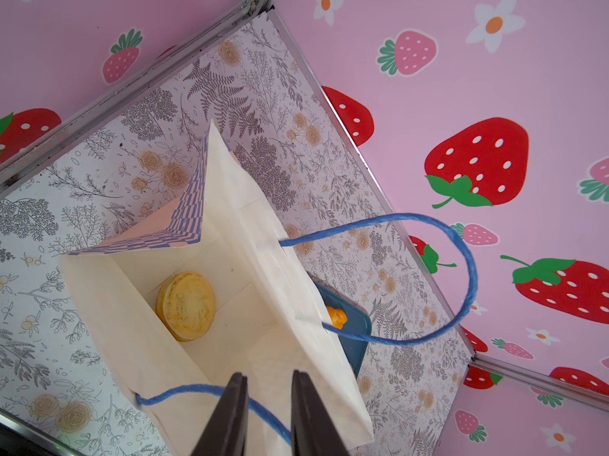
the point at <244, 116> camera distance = 469 millimeters
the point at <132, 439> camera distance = 344 millimeters
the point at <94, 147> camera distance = 336 millimeters
